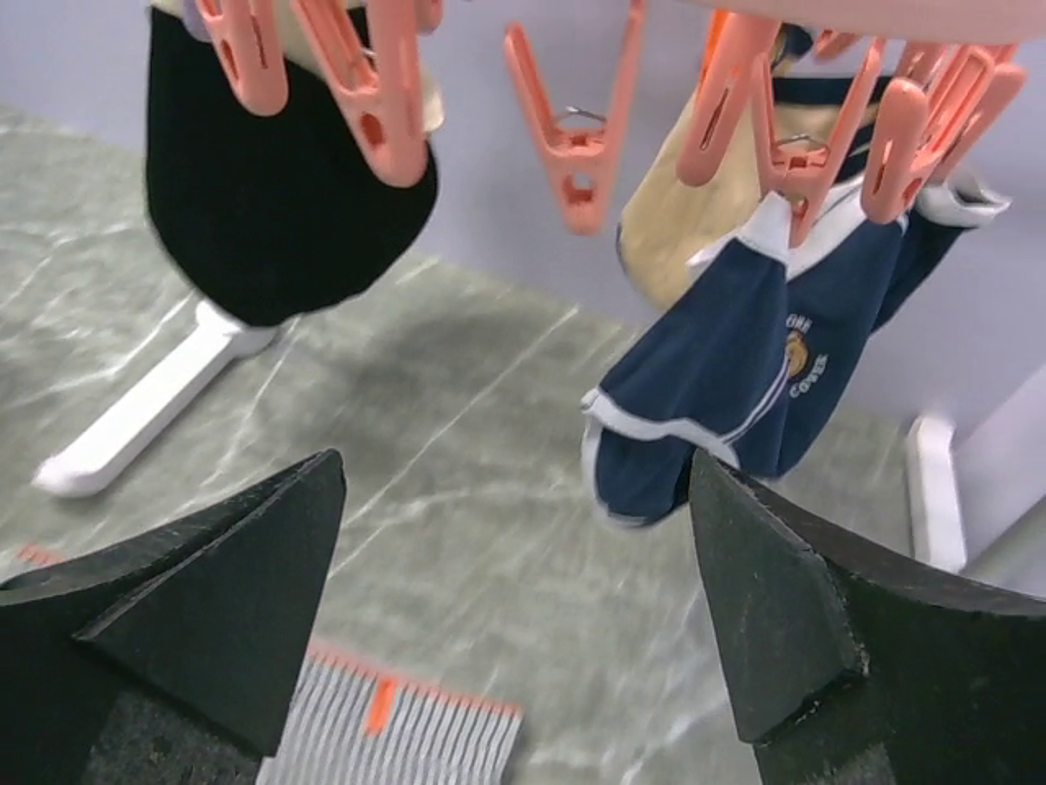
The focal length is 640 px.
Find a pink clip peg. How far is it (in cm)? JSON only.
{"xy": [241, 25], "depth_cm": 19.1}
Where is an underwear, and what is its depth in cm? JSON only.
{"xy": [273, 216], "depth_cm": 37.7}
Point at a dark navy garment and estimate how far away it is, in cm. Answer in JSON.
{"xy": [739, 375], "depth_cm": 23.5}
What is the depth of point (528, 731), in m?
0.373
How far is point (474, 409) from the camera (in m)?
0.529
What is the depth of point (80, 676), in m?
0.066
